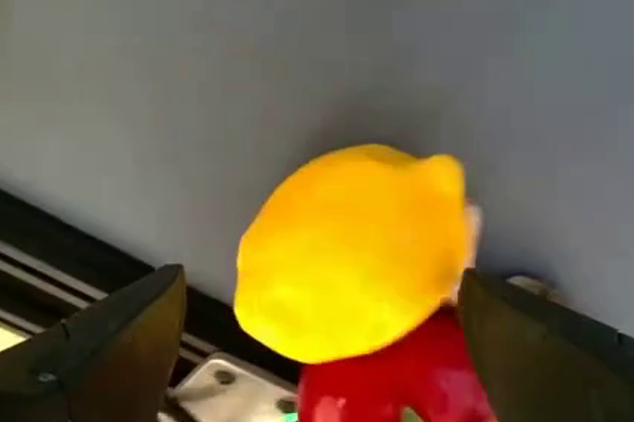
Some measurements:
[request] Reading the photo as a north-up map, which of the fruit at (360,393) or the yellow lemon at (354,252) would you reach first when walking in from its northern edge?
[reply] the yellow lemon
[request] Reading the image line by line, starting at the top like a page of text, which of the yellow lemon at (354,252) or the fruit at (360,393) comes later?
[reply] the fruit
